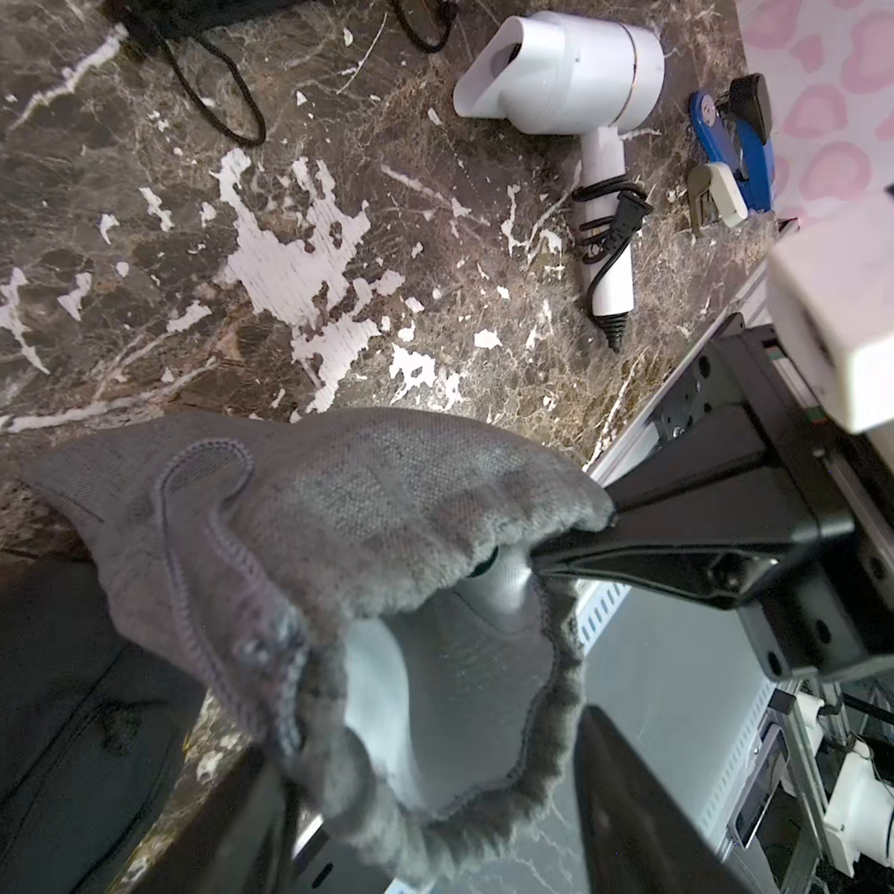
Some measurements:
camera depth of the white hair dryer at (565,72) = 322 mm
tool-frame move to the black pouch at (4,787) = left by 140 mm; down by 77 mm; forward by 35 mm
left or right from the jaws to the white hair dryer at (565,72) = right
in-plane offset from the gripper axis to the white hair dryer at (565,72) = right by 83 mm; up by 143 mm
